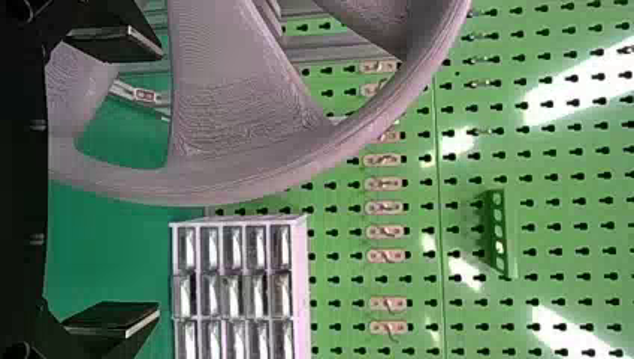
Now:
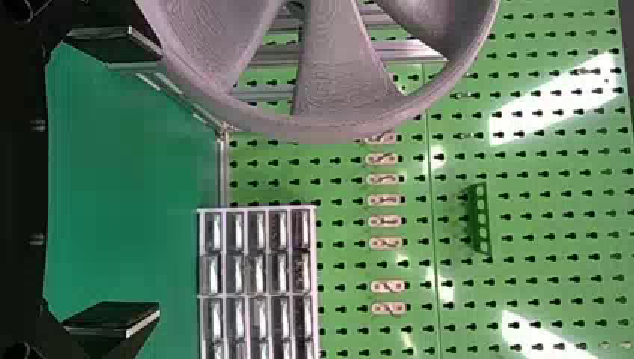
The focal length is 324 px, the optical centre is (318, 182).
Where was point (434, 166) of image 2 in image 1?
[443, 168]
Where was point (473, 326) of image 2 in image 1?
[485, 351]
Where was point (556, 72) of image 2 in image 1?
[599, 51]
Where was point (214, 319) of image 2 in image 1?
[187, 343]
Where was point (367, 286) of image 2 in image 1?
[364, 303]
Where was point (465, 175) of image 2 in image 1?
[481, 179]
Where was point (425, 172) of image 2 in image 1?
[433, 175]
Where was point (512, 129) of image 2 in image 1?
[540, 123]
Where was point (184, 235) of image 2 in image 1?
[150, 255]
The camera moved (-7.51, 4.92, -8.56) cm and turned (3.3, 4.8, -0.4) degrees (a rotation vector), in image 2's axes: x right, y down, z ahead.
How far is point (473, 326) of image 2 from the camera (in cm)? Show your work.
Same point in image 1: (485, 351)
Lens distortion: small
Corrected for the turn = (485, 351) rotated by (-3.3, -4.8, 0.4) degrees = (455, 369)
Parallax in y = 369 - 326 = 43 px
Pixels from centre = 369 - 182 = 187 px
Depth = (focal length · move down - pixels from centre · move ahead) / parallax = (324 · 4.92 - 187 · (-8.56)) / 43 = (1594.08 - (-1600.72)) / 43 = 3194.8 / 43 = 74.3 cm
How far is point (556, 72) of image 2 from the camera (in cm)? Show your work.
Same point in image 1: (599, 51)
Lens distortion: small
Corrected for the turn = (599, 51) rotated by (-3.3, -4.8, 0.4) degrees = (550, 81)
Parallax in y = 81 - 72 = 9 px, too small to triangulate
Depth by eye ≈ 79.4 cm
